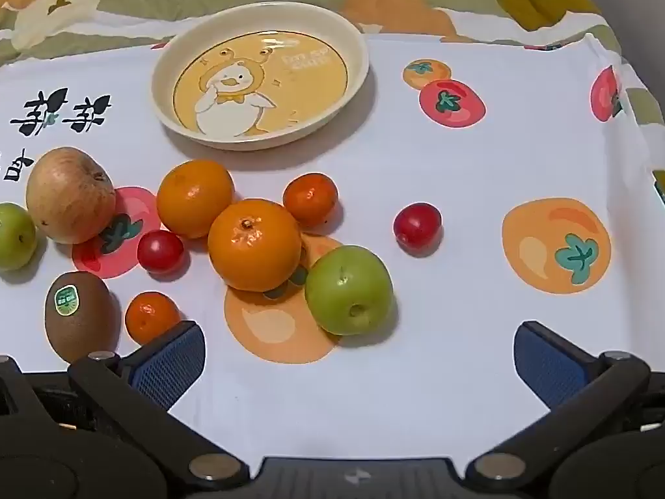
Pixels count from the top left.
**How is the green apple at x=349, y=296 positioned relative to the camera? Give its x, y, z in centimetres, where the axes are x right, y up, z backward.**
(-0.3, -4.9, -27.1)

